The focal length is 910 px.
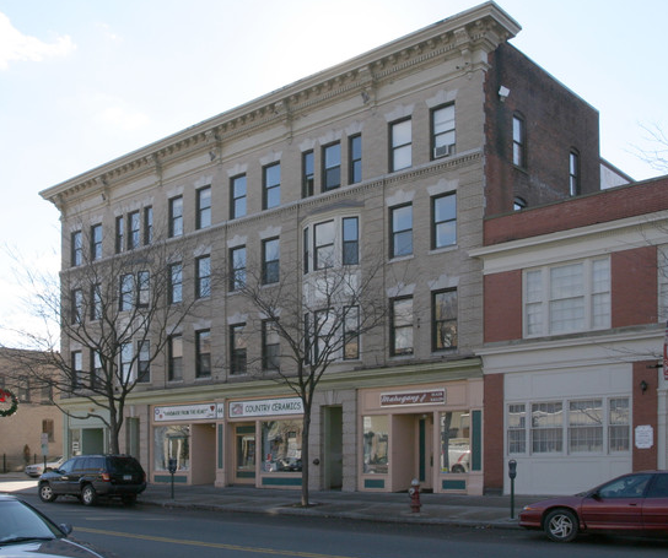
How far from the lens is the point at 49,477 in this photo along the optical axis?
29.5 m

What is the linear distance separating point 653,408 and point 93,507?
53.8 ft

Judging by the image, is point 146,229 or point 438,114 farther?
point 146,229

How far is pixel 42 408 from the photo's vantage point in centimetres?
6513

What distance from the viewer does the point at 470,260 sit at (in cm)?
2704

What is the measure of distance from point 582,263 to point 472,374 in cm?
462

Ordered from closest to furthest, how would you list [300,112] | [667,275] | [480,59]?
[667,275]
[480,59]
[300,112]

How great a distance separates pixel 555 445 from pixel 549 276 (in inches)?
182

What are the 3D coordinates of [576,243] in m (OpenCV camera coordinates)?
(6.56, -0.97, 24.70)

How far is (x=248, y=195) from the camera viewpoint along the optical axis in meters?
34.3

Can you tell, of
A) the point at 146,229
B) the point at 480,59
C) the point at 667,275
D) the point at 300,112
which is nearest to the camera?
the point at 667,275

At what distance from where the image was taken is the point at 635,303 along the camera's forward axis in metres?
23.4

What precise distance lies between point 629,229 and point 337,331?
33.4ft

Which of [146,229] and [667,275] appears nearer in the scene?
[667,275]

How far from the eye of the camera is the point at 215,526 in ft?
67.3

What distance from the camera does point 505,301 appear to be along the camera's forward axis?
26.2 meters

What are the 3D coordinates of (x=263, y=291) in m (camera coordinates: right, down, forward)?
(-2.53, 0.44, 32.57)

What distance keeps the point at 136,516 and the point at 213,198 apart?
15.5 meters

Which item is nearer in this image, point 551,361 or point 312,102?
point 551,361

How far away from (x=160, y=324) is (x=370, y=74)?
46.8ft

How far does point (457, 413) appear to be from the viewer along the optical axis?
27313mm

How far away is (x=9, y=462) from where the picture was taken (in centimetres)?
6187

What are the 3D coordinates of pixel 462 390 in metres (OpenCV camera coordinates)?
(3.78, 3.29, 26.97)
